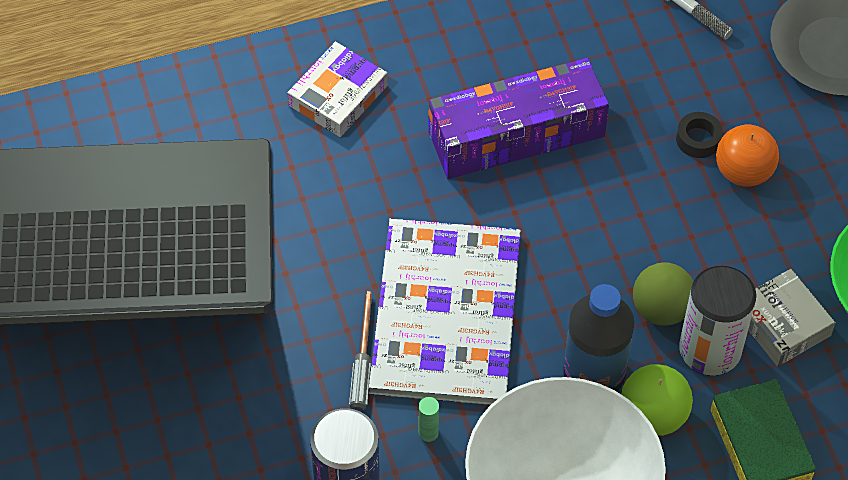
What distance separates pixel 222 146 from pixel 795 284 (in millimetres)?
647

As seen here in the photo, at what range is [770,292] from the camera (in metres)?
2.27

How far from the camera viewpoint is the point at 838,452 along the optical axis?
7.242ft

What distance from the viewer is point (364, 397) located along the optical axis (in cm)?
222.3

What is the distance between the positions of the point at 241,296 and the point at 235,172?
0.16 metres

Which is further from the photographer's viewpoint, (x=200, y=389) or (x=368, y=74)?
(x=368, y=74)

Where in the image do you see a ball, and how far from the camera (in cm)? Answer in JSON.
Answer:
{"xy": [662, 293], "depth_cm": 223.5}

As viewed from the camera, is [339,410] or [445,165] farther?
[445,165]

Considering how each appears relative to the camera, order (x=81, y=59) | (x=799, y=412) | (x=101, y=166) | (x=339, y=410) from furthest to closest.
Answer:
(x=81, y=59)
(x=101, y=166)
(x=799, y=412)
(x=339, y=410)

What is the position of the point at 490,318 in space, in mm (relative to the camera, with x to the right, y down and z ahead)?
(70, 83, 2272)

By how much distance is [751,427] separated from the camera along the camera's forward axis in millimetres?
2188

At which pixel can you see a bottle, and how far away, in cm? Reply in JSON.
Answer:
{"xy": [599, 338], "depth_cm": 214.2}

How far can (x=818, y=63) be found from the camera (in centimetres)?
246.4

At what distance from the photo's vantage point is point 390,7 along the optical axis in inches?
98.82

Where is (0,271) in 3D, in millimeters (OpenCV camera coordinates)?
(-455, 34, 2303)

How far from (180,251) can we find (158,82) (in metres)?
0.24

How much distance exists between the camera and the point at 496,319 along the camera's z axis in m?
2.27

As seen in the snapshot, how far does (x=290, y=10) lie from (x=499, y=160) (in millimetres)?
1156

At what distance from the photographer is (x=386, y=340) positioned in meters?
2.26
